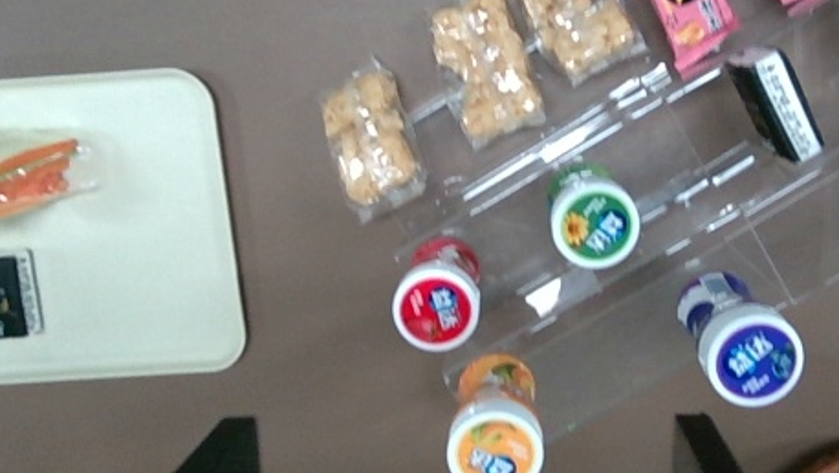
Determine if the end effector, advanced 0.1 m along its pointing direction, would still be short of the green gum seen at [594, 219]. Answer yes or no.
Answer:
Yes
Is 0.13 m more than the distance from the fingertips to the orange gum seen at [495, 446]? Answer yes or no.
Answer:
No
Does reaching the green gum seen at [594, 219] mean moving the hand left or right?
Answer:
Right
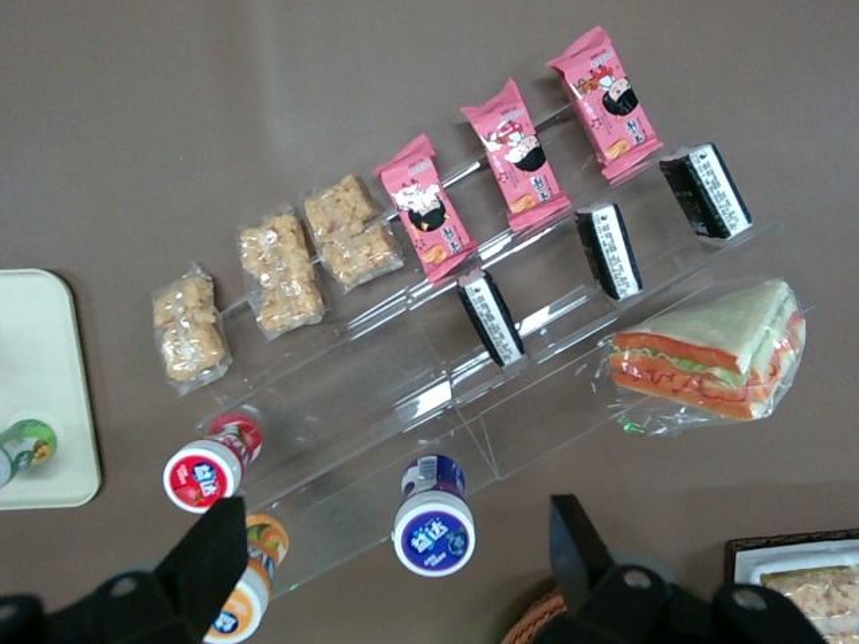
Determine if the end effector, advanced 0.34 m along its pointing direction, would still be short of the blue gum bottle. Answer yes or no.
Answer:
No
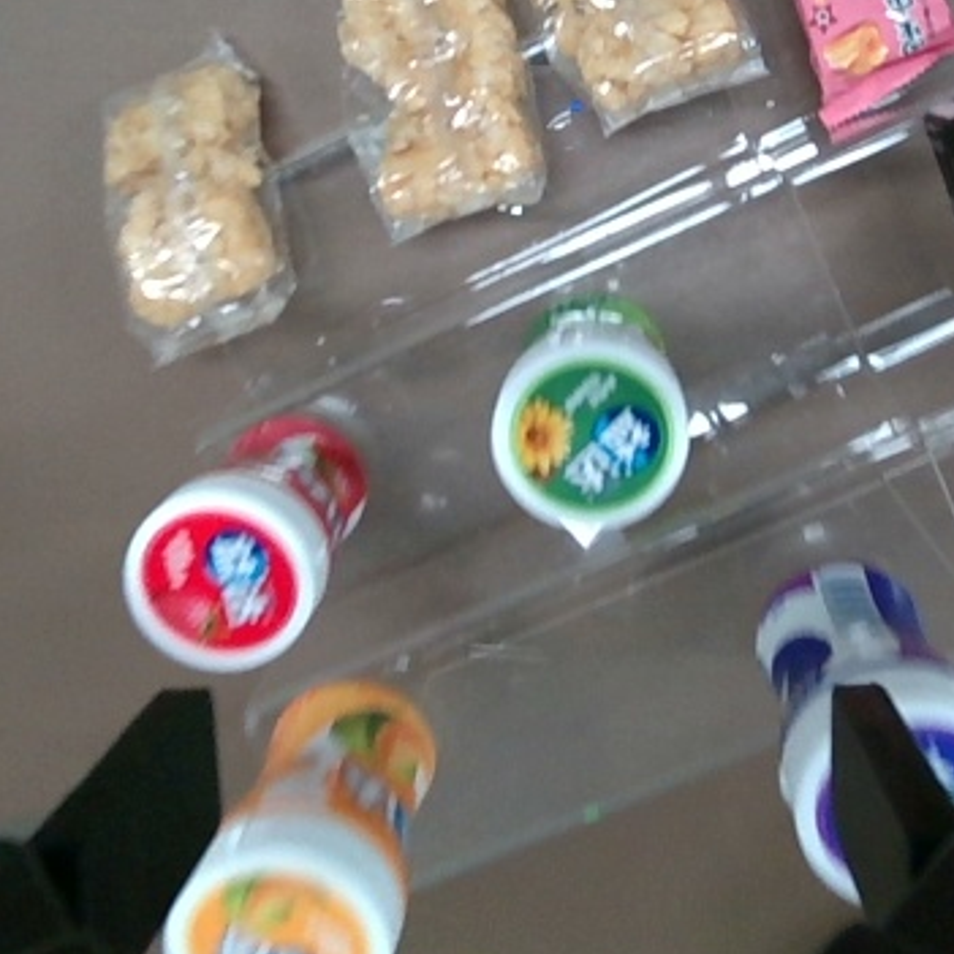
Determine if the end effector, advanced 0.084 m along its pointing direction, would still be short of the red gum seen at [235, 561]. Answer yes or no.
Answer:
Yes
